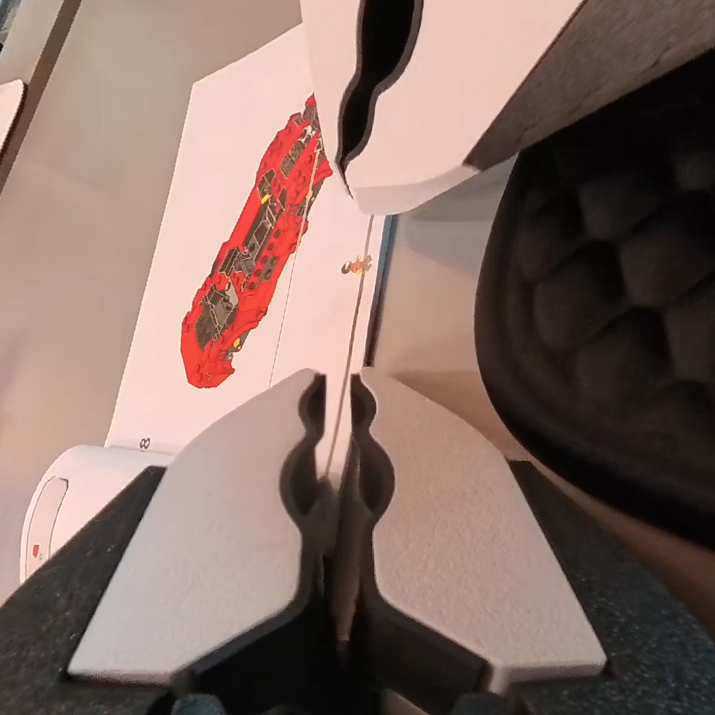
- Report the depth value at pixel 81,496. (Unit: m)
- Around 0.181 m.
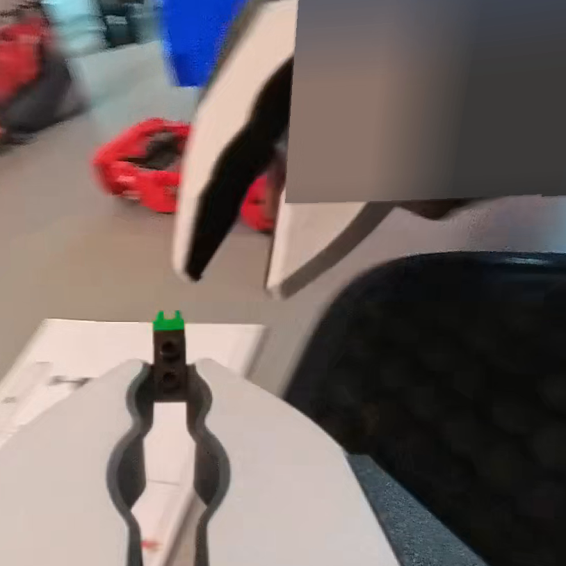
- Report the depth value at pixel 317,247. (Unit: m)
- Around 0.137 m.
